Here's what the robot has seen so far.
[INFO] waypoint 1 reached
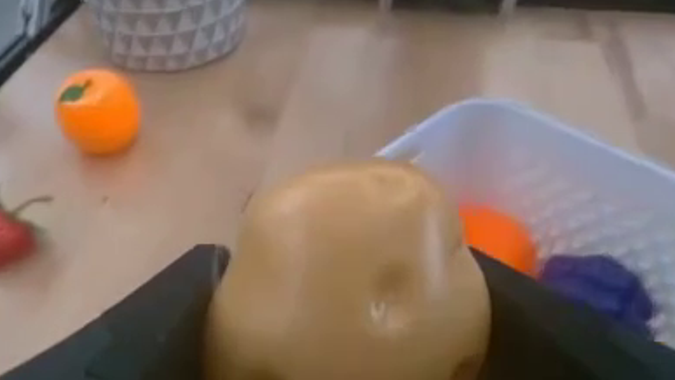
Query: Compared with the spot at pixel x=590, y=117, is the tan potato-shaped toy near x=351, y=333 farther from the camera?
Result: No.
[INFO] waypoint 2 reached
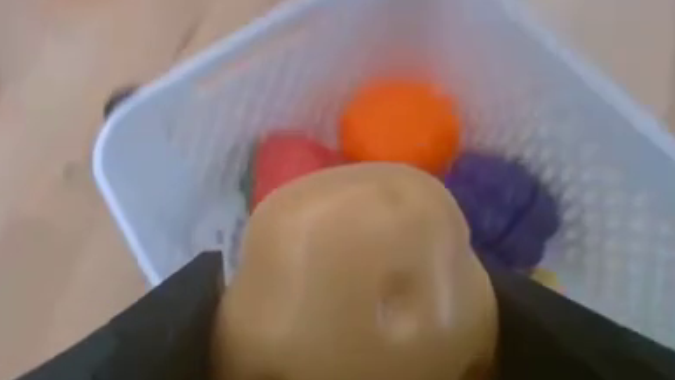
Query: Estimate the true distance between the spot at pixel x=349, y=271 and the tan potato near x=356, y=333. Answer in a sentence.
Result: It comes to 0.8 cm.
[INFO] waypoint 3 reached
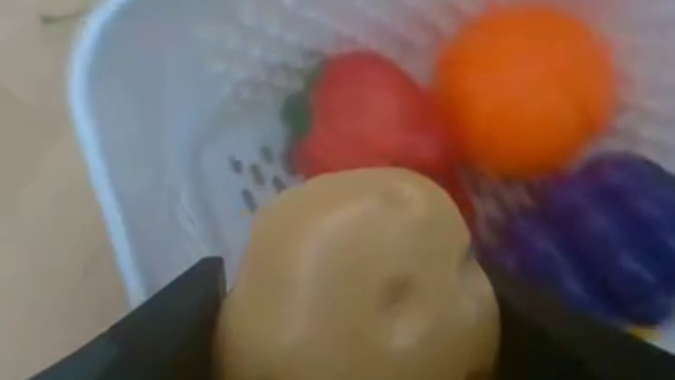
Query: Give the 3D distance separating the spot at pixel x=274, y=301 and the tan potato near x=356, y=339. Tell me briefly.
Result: Roughly 1.2 cm.
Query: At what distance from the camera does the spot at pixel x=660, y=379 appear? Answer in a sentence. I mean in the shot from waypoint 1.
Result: Its depth is about 6.6 cm.
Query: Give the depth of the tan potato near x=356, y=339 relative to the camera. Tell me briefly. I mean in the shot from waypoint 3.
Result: Approximately 7.9 cm.
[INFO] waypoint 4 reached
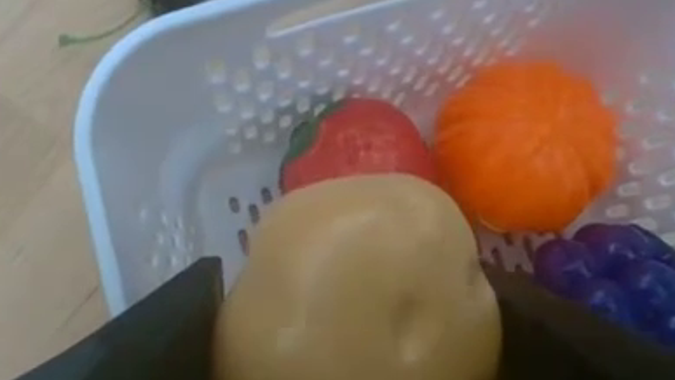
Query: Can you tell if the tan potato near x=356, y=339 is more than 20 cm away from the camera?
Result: No.
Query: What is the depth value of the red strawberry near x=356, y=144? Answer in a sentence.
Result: The depth is 15.5 cm.
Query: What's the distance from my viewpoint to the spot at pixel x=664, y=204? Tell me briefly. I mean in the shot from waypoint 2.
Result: Roughly 18.5 cm.
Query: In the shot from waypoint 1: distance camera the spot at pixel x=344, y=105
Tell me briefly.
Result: Approximately 41.8 cm.
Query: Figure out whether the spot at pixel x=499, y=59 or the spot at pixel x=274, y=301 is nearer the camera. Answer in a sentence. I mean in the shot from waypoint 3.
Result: The spot at pixel x=274, y=301 is closer to the camera.
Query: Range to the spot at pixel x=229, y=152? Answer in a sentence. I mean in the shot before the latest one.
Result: The depth is 18.6 cm.
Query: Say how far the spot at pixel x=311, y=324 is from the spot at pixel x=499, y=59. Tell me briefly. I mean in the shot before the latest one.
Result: Roughly 11.5 cm in a straight line.
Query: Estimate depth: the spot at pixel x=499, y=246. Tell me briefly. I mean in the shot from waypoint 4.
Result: Maybe 18.5 cm.
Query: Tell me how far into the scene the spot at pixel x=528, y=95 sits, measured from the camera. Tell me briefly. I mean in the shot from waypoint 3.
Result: 16.5 cm, roughly.
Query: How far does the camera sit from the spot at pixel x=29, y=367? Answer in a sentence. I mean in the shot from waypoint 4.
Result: The depth is 17.3 cm.
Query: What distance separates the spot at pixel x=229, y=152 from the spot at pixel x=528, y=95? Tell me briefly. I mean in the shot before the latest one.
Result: Around 9.3 cm.
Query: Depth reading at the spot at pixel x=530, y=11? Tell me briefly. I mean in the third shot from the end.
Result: Looks like 31.0 cm.
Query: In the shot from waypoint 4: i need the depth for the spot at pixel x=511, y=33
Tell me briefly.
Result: Maybe 15.6 cm.
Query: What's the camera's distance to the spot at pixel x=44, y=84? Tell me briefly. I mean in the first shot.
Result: Roughly 43.6 cm from the viewpoint.
